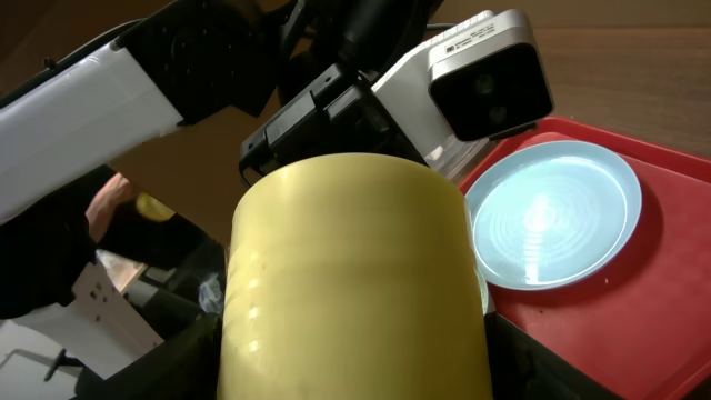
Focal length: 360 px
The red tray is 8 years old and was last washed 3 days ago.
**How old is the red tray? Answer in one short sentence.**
The red tray is 8 years old.

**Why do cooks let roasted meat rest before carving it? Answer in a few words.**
To help it keep its juices.

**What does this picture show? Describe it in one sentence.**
A yellow, cup-like object fills the foreground between dark gripper jaws, with black and white robot arm parts behind it and a pale blue plate on a red tray to the right.

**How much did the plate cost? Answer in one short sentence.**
I can't tell the plate's price from the photo.

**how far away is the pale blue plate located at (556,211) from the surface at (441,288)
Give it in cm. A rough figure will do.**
About 37 cm

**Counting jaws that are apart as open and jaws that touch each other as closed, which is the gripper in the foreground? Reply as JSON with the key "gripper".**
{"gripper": "open"}

